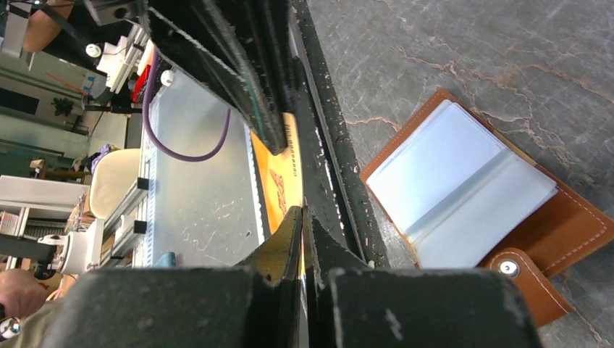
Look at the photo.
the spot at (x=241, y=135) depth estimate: 470 mm
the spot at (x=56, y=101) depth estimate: 4334 mm
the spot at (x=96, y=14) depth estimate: 128 mm
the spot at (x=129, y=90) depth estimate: 1429 mm
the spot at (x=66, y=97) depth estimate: 4405 mm
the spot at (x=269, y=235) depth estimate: 372 mm
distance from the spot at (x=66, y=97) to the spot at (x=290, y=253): 5611 mm
